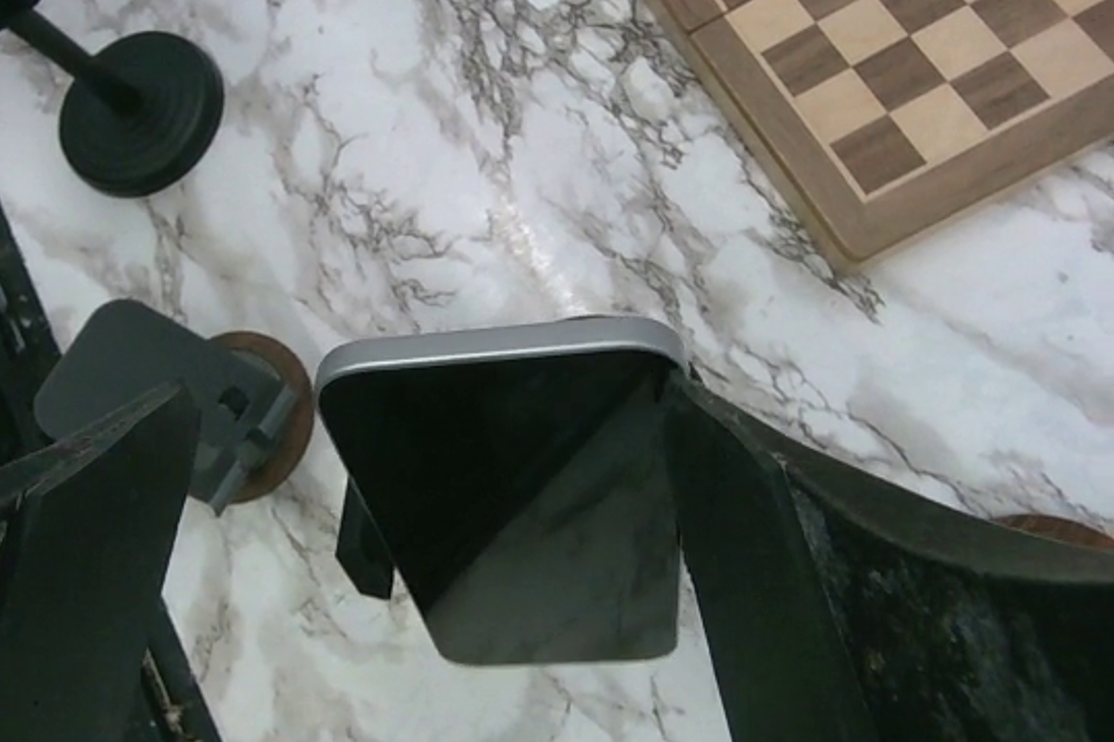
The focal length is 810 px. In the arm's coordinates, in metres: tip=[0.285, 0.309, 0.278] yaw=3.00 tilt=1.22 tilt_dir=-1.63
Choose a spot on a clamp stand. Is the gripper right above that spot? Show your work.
Clamp stand: pixel (145, 102)
Where the gripper would land: (448, 414)
Offset right in the image ≈ -0.248 m
Offset up in the image ≈ 0.251 m
Image right, in the arm's axes = (cos(yaw), sin(yaw)) = (cos(3.00), sin(3.00)) = (-0.990, 0.141)
Image up, in the arm's axes = (-sin(yaw), cos(yaw)) = (-0.141, -0.990)
Move = offset right · image right + offset up · image up = -0.248 · (-0.990, 0.141) + 0.251 · (-0.141, -0.990) = (0.210, -0.283) m
Target = tip + move = (0.285, 0.309) + (0.210, -0.283) = (0.495, 0.026) m
Length of the move = √(0.210² + (-0.283)²) = 0.352 m
Lined up (within 0.02 m)? 0.352 ≥ 0.02, so no
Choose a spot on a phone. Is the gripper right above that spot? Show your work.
Phone: pixel (503, 457)
Where the gripper would land: (448, 414)
Offset right in the image ≈ 0.008 m
Offset up in the image ≈ -0.007 m
Image right, in the arm's axes = (cos(yaw), sin(yaw)) = (cos(3.00), sin(3.00)) = (-0.990, 0.141)
Image up, in the arm's axes = (-sin(yaw), cos(yaw)) = (-0.141, -0.990)
Move = offset right · image right + offset up · image up = 0.008 · (-0.990, 0.141) + (-0.007) · (-0.141, -0.990) = (-0.007, 0.008) m
Target = tip + move = (0.285, 0.309) + (-0.007, 0.008) = (0.278, 0.317) m
Length of the move = √((-0.007)² + 0.008²) = 0.011 m
Lined up (within 0.02 m)? 0.011 < 0.02, so yes
